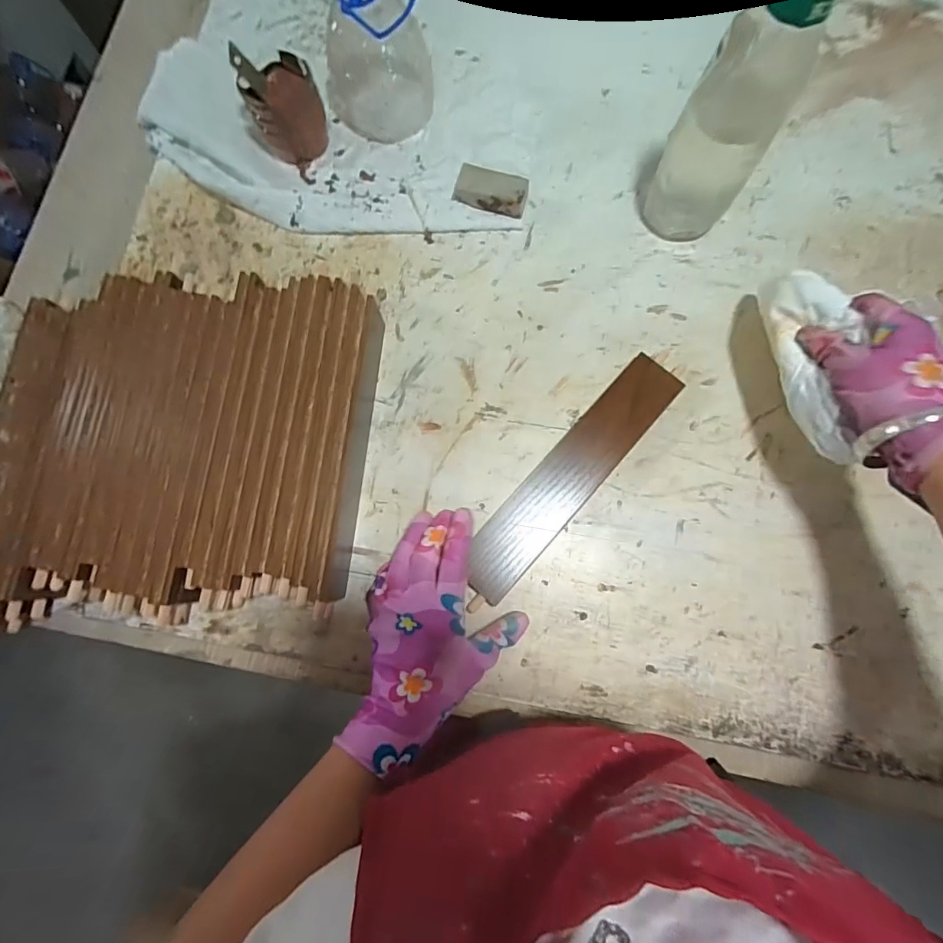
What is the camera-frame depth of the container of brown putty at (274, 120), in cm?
45.4
